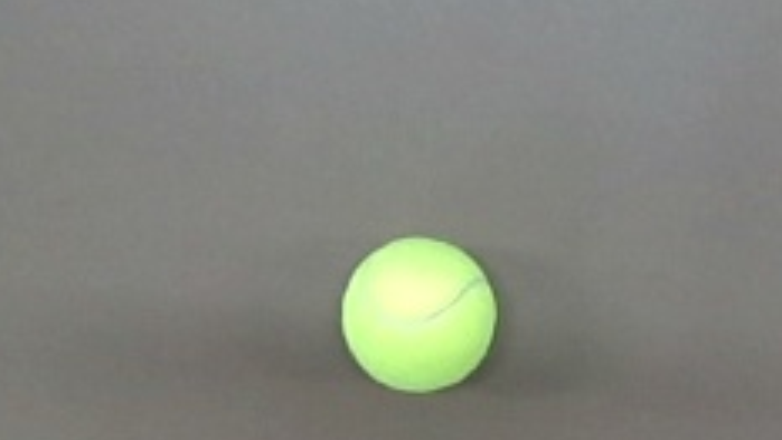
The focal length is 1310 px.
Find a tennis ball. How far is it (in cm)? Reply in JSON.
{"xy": [417, 314], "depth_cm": 53.2}
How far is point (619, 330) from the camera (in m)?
0.586
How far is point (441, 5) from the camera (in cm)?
56.3
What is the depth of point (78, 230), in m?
0.590
